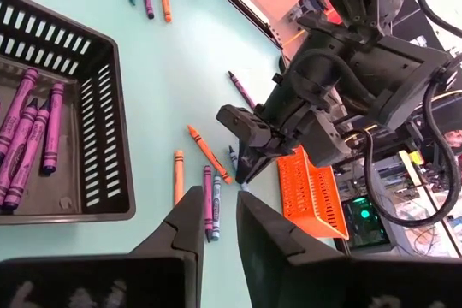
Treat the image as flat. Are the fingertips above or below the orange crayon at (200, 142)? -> below
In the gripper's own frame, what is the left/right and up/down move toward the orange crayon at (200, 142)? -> 1.0 centimetres to the left and 5.4 centimetres down
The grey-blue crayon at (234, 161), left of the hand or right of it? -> right
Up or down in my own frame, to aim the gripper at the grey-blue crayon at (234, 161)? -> down
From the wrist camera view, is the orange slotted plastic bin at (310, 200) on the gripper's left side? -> no
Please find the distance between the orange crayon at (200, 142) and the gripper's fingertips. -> 24.8 centimetres
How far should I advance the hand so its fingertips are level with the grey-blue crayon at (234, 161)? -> 27.2 centimetres
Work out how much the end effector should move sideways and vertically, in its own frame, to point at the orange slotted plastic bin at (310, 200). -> 15.4 centimetres to the right and 15.3 centimetres down
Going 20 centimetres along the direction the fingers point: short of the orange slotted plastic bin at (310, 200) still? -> yes
